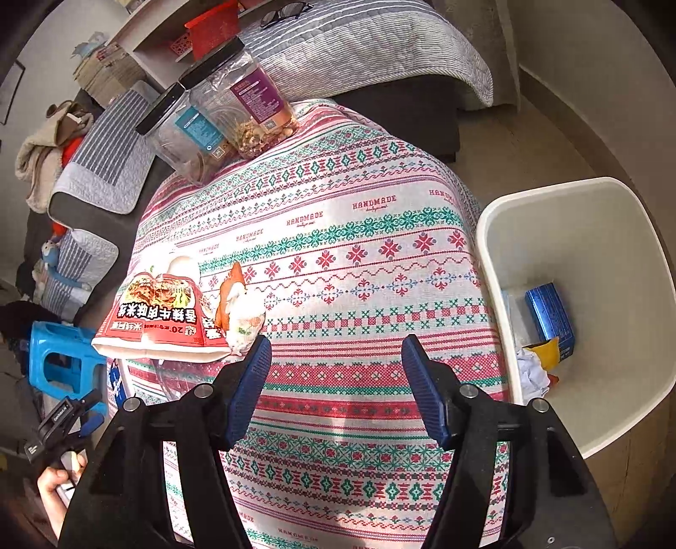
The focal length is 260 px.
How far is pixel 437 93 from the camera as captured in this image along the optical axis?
13.24 inches

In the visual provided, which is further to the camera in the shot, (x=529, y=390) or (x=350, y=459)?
(x=529, y=390)

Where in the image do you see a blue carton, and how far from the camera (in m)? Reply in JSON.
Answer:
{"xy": [549, 317], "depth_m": 0.308}

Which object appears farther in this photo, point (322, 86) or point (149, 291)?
point (322, 86)

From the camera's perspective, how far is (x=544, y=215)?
187 mm

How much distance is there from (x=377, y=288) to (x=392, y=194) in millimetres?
90

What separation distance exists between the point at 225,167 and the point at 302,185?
0.558 feet

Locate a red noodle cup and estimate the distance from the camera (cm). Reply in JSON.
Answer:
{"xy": [161, 321], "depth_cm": 19.9}

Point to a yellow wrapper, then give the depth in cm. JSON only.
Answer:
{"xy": [545, 351], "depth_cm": 27.9}

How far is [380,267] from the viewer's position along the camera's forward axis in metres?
0.21

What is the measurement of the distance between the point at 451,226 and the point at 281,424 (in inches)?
8.67

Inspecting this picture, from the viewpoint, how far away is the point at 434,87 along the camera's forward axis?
12.72 inches

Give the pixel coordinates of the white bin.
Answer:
[613,203]

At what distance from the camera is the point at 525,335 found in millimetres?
336

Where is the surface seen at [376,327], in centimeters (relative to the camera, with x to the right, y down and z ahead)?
(2.9, 3.9, 19.5)

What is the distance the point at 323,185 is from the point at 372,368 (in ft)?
0.62

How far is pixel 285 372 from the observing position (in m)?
0.21

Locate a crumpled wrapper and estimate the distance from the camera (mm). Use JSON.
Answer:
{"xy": [239, 308], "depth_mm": 225}

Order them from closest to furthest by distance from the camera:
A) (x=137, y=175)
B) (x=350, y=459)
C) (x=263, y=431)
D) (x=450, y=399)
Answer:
(x=450, y=399) < (x=350, y=459) < (x=263, y=431) < (x=137, y=175)

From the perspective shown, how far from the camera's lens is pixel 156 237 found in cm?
38.2

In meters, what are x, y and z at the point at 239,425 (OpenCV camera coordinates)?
(-0.032, 0.049, 0.071)

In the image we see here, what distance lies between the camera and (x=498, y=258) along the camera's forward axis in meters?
0.26
